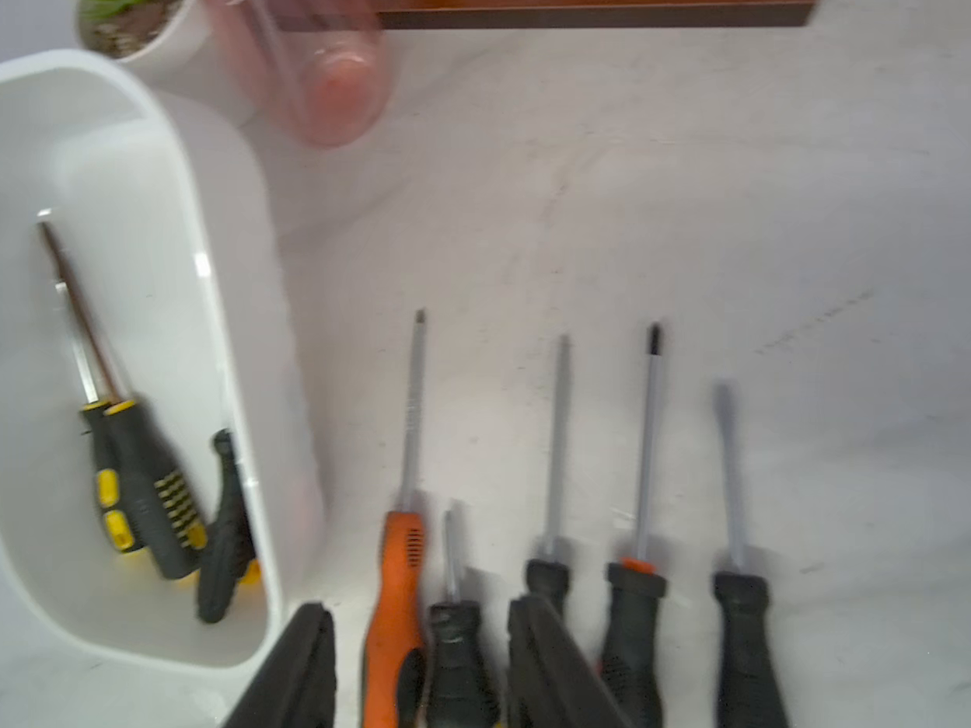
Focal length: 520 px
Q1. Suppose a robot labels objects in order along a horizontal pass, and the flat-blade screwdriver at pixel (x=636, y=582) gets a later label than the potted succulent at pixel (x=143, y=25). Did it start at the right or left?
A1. Left

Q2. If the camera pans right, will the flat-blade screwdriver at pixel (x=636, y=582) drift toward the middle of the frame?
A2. Yes

